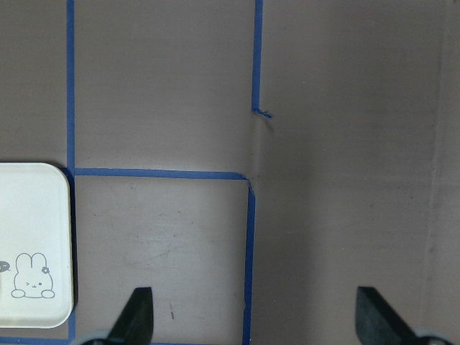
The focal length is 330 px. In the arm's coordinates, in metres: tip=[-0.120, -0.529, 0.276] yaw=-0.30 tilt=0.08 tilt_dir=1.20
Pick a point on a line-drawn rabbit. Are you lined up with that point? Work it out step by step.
Line-drawn rabbit: pixel (32, 278)
Going straight down, the gripper lands at: (241, 210)
Offset right in the image: about -0.284 m
Offset up in the image: about -0.089 m
Image right, in the arm's axes = (cos(yaw), sin(yaw)) = (cos(-0.30), sin(-0.30)) = (0.955, -0.296)
Image up, in the arm's axes = (-sin(yaw), cos(yaw)) = (0.296, 0.955)
Move = offset right * image right + offset up * image up = -0.284 * (0.955, -0.296) + (-0.089) * (0.296, 0.955) = (-0.298, -0.001) m
Goal = tip + move = (-0.120, -0.529) + (-0.298, -0.001) = (-0.418, -0.530) m
Distance to move = sqrt((-0.298)^2 + (-0.001)^2) = 0.298 m
Lined up (within 0.02 m)? 0.298 >= 0.02, so no
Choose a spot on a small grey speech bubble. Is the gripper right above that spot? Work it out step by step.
Small grey speech bubble: pixel (3, 265)
Going straight down, the gripper lands at: (241, 210)
Offset right in the image: about -0.323 m
Offset up in the image: about -0.070 m
Image right, in the arm's axes = (cos(yaw), sin(yaw)) = (cos(-0.30), sin(-0.30)) = (0.955, -0.296)
Image up, in the arm's axes = (-sin(yaw), cos(yaw)) = (0.296, 0.955)
Move = offset right * image right + offset up * image up = -0.323 * (0.955, -0.296) + (-0.070) * (0.296, 0.955) = (-0.329, 0.029) m
Goal = tip + move = (-0.120, -0.529) + (-0.329, 0.029) = (-0.449, -0.500) m
Distance to move = sqrt((-0.329)^2 + 0.029^2) = 0.330 m
Lined up (within 0.02 m)? 0.330 >= 0.02, so no
